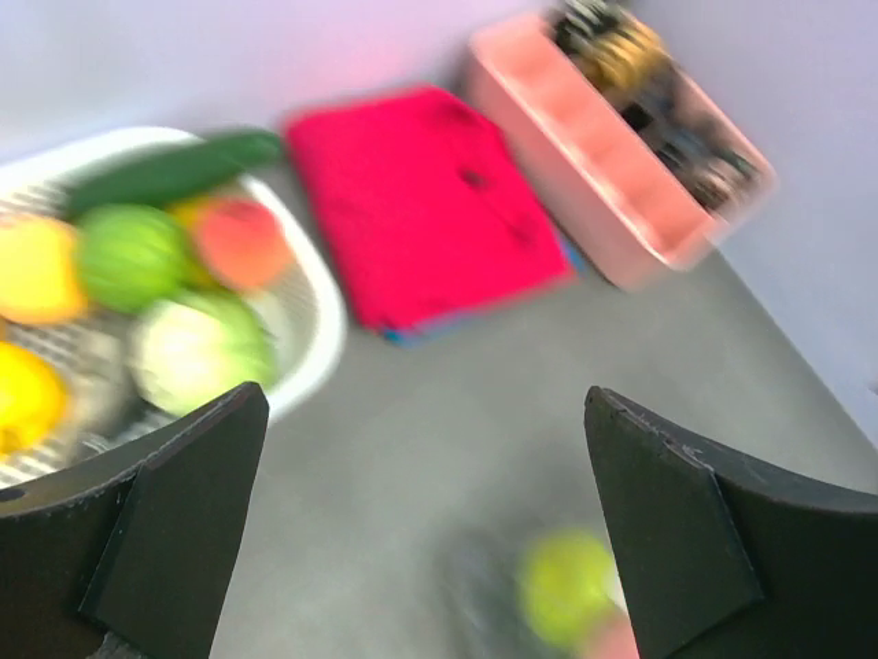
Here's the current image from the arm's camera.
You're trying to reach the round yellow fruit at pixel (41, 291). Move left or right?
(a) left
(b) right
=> a
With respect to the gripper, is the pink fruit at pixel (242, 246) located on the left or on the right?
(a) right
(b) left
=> b
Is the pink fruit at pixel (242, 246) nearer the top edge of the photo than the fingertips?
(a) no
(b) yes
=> b
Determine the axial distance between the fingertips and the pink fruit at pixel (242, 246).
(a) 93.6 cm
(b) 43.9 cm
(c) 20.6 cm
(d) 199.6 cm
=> c
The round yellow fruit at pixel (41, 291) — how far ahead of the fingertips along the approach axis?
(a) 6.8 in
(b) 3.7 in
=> a
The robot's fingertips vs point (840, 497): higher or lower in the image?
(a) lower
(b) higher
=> b
